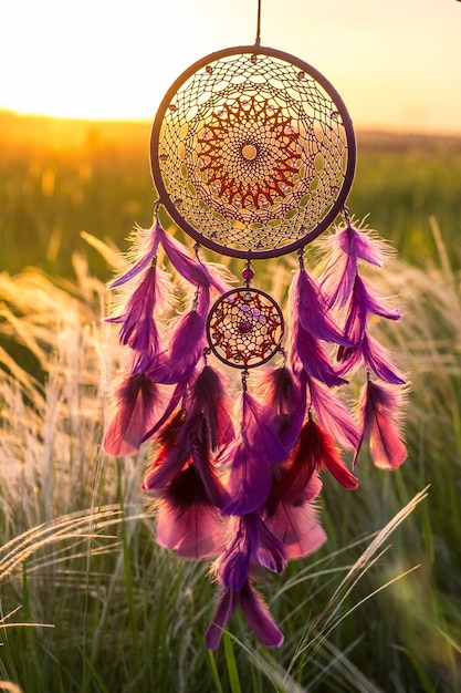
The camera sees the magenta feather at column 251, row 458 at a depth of 132 cm.
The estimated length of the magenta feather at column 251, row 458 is 10 cm.
